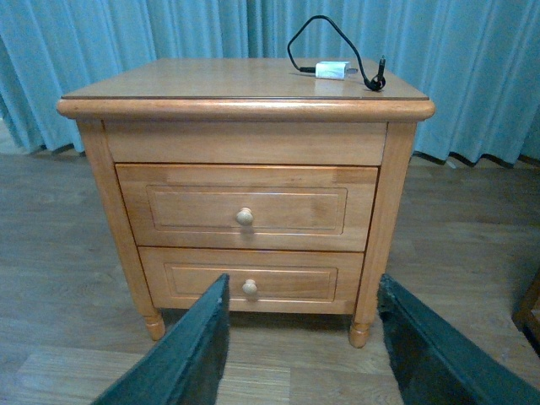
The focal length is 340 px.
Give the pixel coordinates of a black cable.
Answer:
(356, 54)

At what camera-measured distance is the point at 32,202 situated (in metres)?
1.192

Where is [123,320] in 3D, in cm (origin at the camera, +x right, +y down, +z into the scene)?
(-32.7, 25.3, 74.3)

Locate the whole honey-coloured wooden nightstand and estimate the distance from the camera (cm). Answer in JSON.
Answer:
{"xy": [245, 101], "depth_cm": 42.0}

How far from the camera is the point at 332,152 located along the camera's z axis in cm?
45.6

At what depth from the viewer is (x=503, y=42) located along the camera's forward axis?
1136 millimetres

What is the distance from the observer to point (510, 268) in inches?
33.96

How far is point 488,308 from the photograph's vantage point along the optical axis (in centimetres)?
75.4

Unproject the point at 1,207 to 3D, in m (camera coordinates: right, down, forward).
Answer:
(-0.943, 0.002, 1.166)

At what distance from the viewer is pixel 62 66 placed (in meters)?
1.357

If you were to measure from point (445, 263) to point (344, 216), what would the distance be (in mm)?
534

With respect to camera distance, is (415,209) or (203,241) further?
(415,209)

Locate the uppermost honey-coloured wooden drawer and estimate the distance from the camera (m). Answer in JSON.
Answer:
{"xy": [246, 210], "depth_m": 0.499}

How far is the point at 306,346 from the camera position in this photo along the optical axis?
2.224 ft

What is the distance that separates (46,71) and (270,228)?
1388mm

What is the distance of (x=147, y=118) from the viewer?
1.434 ft

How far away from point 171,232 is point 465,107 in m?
1.241

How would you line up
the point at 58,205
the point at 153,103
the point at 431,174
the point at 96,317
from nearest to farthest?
1. the point at 153,103
2. the point at 96,317
3. the point at 58,205
4. the point at 431,174

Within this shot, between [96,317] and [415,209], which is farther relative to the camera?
[415,209]

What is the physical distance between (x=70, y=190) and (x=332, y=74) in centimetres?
114.3
